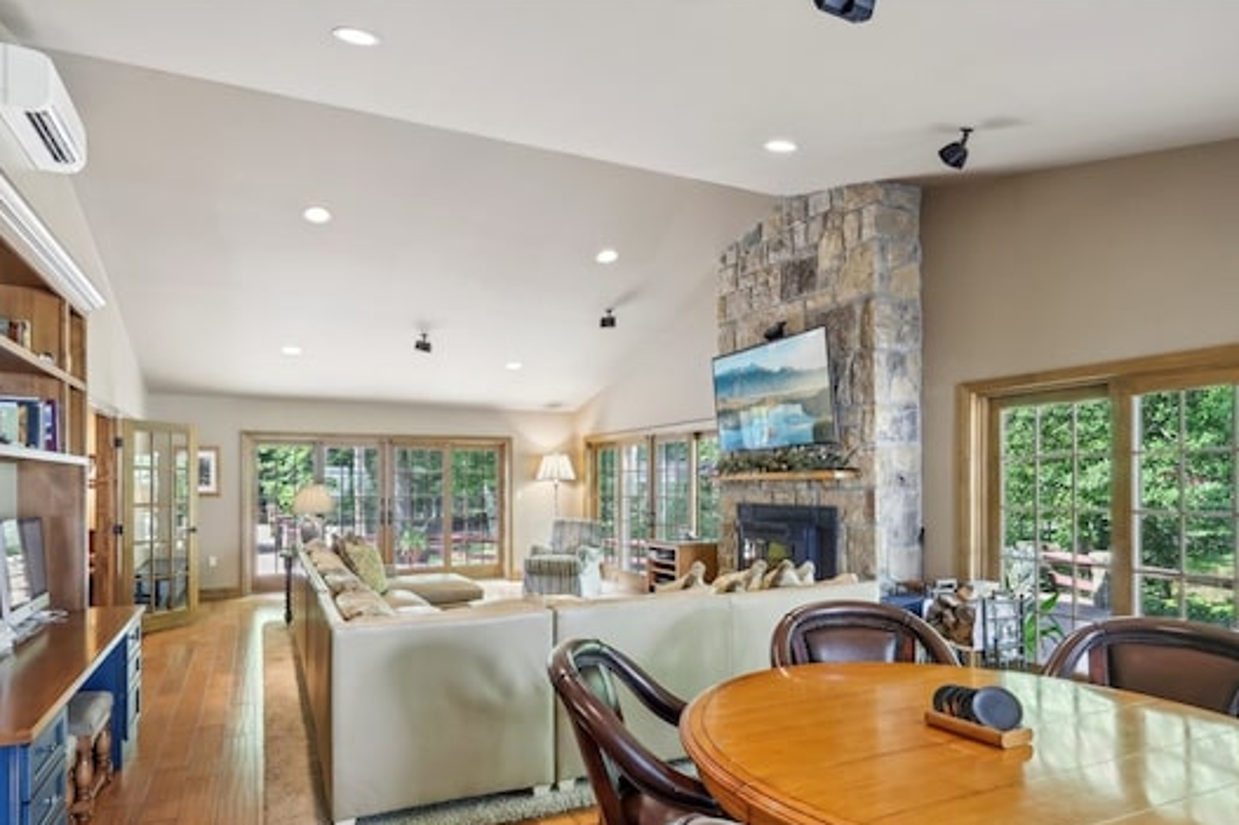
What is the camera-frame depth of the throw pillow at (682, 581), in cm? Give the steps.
Edge pixels: (654, 586), (706, 576)
True span across the view ≈ 28.7 cm
Span in the image = √((706 − 654)² + (586 − 576)²) = 53 px
Focal length ≈ 700 px
Depth = focal length × true span ÷ span in the image = 700 × 28.7 ÷ 53 = 379.1 cm
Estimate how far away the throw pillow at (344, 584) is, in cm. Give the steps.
Edge pixels: (322, 575), (372, 591)
True span across the view ≈ 25.5 cm
Span in the image = √((372 − 322)² + (591 − 575)²) = 52 px
Depth = focal length × true span ÷ span in the image = 700 × 25.5 ÷ 52 = 343.3 cm
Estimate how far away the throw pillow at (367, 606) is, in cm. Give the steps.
Edge pixels: (336, 608), (386, 601)
True span across the view ≈ 20.6 cm
Span in the image = √((386 − 336)² + (608 − 601)²) = 50 px
Depth = focal length × true span ÷ span in the image = 700 × 20.6 ÷ 50 = 288.4 cm
